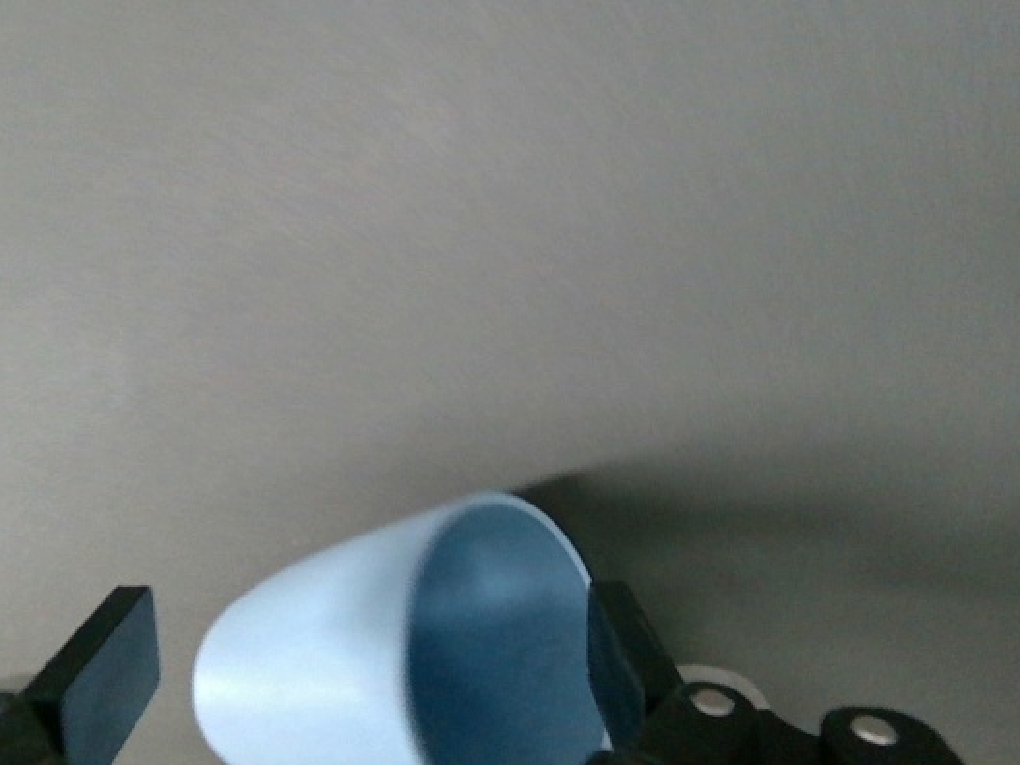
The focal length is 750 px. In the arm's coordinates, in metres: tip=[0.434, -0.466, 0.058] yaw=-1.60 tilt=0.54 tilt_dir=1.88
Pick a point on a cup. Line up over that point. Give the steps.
Cup: at (475, 717)
Where the gripper would land: (375, 633)
Gap right in the picture ≈ 0.011 m
Gap up in the picture ≈ -0.039 m
Picture right, in the arm's axes = (cos(yaw), sin(yaw)) = (cos(-1.60), sin(-1.60)) = (-0.029, -1.000)
Picture up, in the arm's axes = (-sin(yaw), cos(yaw)) = (1.000, -0.029)
Move = gap right × picture right + gap up × picture up = 0.011 × (-0.029, -1.000) + (-0.039) × (1.000, -0.029) = (-0.039, -0.010) m
Goal = tip + move = (0.434, -0.466) + (-0.039, -0.010) = (0.395, -0.476) m
Length of the move = √((-0.039)² + (-0.010)²) = 0.040 m
Already lined up (within 0.02 m)? 0.040 ≥ 0.02, so no
